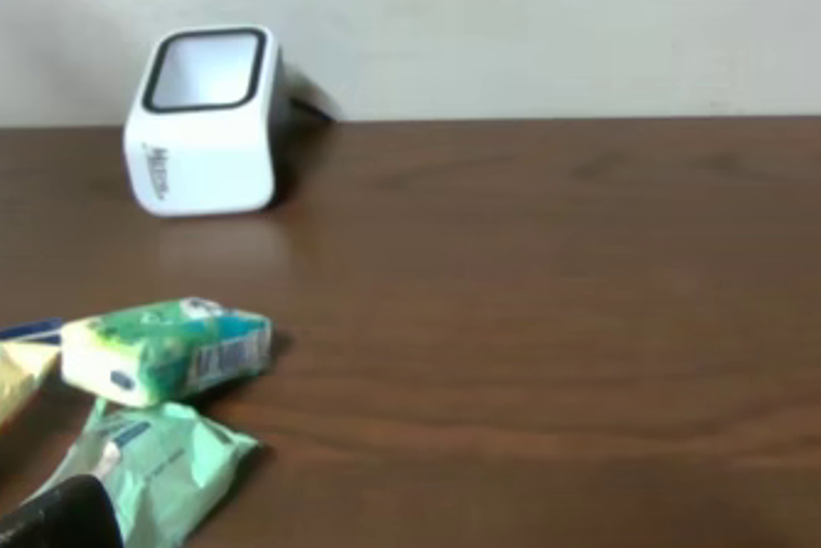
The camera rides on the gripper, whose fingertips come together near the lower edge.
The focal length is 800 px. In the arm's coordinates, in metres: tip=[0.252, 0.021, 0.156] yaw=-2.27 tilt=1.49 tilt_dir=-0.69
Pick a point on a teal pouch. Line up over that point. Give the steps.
Teal pouch: pixel (161, 455)
Spot straight below the gripper: below the picture
Offset right in the picture: about -0.132 m
Offset up in the picture: about 0.146 m
Picture right, in the arm's axes = (cos(yaw), sin(yaw)) = (cos(-2.27), sin(-2.27)) = (-0.644, -0.765)
Picture up, in the arm's axes = (-sin(yaw), cos(yaw)) = (0.765, -0.644)
Move = offset right * picture right + offset up * picture up = -0.132 * (-0.644, -0.765) + 0.146 * (0.765, -0.644) = (0.197, 0.007) m
New position = tip + move = (0.252, 0.021) + (0.197, 0.007) = (0.449, 0.028) m
Length of the move = sqrt(0.197^2 + 0.007^2) = 0.197 m
Lined up before moving (within 0.02 m)? 0.197 >= 0.02, so no
